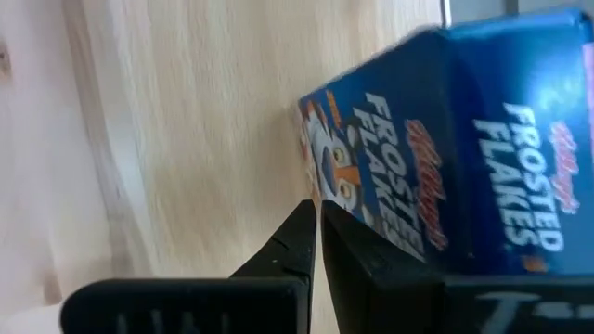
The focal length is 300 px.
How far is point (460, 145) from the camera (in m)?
0.062
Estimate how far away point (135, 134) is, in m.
0.158
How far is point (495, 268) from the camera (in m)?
0.062
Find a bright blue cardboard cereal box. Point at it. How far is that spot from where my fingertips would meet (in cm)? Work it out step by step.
Where the fingertips would meet: at (324, 217), depth ≈ 10.9 cm
Bright blue cardboard cereal box: at (446, 131), depth ≈ 6.4 cm
Ahead = object depth - fingertip depth = 6.4 - 10.9 = -4.5 cm
Right of the fingertips ≈ 2.2 cm
Down from the fingertips ≈ -2.6 cm
Straight-line distance = sqrt(ahead^2 + right^2 + down^2) = sqrt((-4.5)^2 + 2.2^2 + (-2.6)^2) = 5.6 cm
